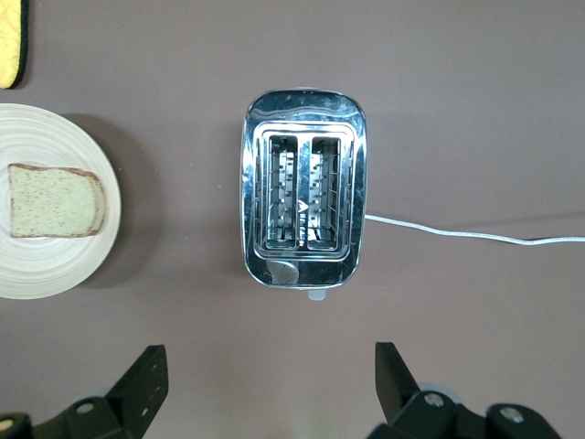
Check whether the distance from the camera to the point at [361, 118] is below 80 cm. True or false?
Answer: true
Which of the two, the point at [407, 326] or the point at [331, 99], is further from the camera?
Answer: the point at [407, 326]
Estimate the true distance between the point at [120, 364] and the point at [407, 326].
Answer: approximately 54.2 cm
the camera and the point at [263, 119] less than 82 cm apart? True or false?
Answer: true
